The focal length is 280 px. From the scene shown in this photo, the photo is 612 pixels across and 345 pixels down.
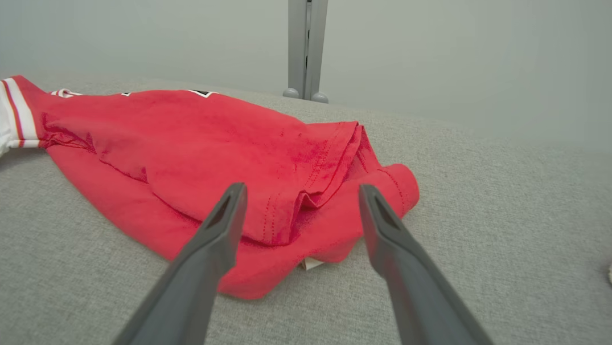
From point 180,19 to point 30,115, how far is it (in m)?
0.464

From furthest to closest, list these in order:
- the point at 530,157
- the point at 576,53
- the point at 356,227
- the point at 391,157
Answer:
the point at 576,53 > the point at 530,157 > the point at 391,157 > the point at 356,227

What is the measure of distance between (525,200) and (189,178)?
0.917 feet

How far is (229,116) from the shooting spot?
0.852 ft

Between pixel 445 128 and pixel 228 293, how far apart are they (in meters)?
0.311

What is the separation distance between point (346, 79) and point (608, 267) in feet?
1.718

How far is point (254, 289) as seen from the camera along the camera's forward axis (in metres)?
0.158

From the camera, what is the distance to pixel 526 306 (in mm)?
179

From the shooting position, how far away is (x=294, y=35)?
59.2cm

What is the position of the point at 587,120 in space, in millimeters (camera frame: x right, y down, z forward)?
(574, -106, 579)

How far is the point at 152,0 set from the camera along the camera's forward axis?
1.940ft

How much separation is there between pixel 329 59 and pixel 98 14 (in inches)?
22.34

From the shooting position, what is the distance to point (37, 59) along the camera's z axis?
75.8 cm

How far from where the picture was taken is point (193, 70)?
68.3 centimetres

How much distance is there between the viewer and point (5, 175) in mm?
228

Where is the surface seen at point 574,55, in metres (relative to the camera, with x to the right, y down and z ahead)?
(0.489, -0.214, 0.512)

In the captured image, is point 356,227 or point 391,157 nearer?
point 356,227

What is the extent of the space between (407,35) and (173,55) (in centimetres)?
53.6

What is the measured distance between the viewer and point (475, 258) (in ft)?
0.661

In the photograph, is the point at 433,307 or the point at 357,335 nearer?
the point at 433,307

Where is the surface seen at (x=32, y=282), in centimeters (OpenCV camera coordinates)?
(-17.4, 7.0, 16.6)

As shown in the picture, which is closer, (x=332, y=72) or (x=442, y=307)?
(x=442, y=307)

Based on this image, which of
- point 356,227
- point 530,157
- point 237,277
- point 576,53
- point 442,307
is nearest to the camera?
point 442,307
